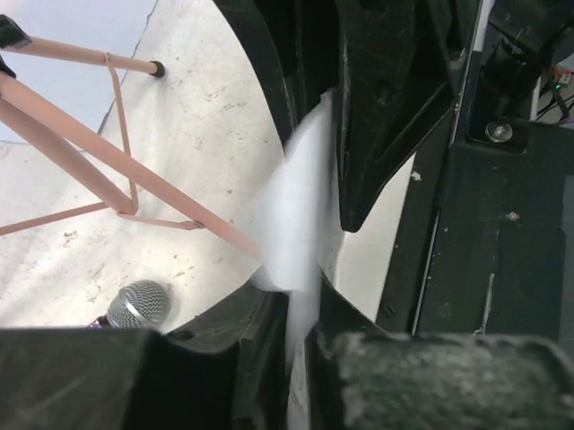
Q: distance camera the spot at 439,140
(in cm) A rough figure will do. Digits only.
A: 46
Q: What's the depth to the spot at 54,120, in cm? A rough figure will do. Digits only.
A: 23
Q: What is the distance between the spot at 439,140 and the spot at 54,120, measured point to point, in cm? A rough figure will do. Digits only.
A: 39
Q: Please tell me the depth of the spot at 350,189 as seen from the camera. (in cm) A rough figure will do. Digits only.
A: 17
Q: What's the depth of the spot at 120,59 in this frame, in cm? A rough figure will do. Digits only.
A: 41
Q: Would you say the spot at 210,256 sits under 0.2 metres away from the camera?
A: No
